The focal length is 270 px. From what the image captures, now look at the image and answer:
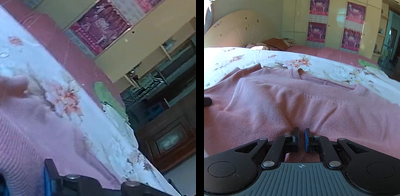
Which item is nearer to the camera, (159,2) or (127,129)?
(127,129)

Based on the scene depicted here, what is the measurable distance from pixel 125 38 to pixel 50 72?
2.288 metres

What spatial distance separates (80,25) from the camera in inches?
100.17

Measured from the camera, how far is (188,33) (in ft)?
9.910

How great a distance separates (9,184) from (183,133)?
3.451 metres

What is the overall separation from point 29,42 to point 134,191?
1.405 ft

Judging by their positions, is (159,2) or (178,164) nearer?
(159,2)

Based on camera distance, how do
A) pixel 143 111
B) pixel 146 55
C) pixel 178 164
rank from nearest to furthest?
pixel 146 55 → pixel 178 164 → pixel 143 111

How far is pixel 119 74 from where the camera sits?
9.338 ft

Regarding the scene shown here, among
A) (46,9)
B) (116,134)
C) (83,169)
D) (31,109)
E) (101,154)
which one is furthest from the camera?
(46,9)

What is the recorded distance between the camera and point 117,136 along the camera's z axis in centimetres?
55.7

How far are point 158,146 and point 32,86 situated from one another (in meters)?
3.287

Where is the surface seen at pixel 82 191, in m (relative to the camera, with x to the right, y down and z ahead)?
(-0.005, 0.033, 0.093)

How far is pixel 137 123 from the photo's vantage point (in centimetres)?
451.4

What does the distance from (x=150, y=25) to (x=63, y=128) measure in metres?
2.454

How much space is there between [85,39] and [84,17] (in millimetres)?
215

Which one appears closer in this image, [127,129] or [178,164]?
[127,129]

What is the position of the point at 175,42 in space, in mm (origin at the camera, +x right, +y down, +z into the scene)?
(926, -631, 3055)

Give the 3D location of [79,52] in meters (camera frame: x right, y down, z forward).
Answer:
(-0.133, -0.345, 2.050)

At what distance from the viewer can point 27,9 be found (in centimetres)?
181.0

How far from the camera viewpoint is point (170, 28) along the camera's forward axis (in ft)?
8.706

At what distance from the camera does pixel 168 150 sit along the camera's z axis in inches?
130.58

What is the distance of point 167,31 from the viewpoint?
2.666 metres
